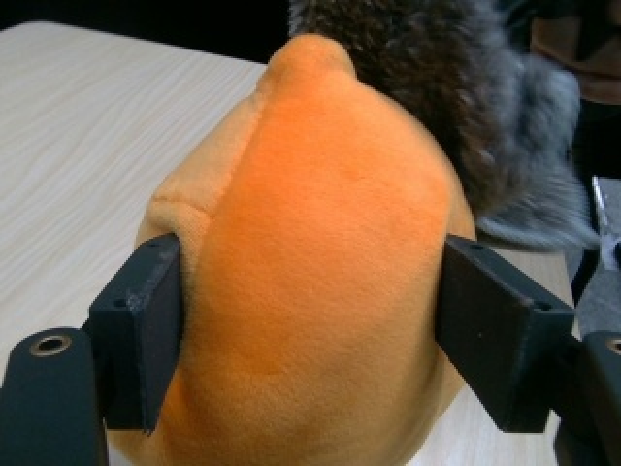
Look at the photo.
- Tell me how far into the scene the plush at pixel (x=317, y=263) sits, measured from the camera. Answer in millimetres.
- The plush at pixel (x=317, y=263) sits about 79 millimetres away.
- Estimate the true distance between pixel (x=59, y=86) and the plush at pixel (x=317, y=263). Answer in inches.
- Looks like 16.2 inches.
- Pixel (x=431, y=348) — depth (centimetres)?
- Depth: 9.3 centimetres.
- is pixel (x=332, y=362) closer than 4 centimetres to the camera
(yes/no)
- No.
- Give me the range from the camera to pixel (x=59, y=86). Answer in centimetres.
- 37.9 centimetres from the camera.
